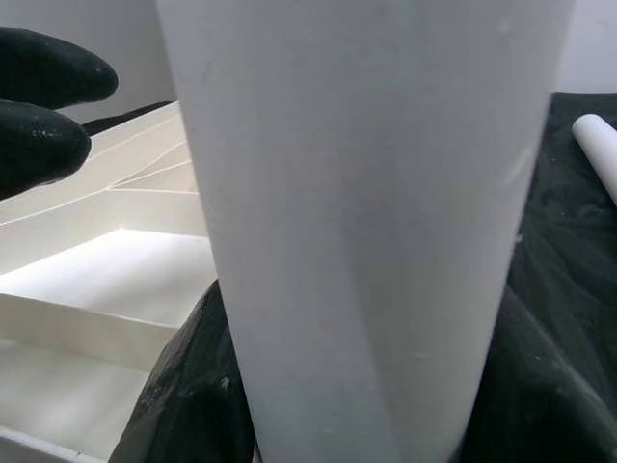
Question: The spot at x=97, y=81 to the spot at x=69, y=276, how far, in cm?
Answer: 18.8 cm

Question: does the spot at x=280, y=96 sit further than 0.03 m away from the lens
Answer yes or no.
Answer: Yes

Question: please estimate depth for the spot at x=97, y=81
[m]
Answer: 0.147 m

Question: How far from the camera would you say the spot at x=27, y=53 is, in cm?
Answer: 13.1 cm

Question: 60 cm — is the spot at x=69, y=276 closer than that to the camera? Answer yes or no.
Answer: Yes

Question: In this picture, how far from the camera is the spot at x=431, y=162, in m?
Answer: 0.050 m

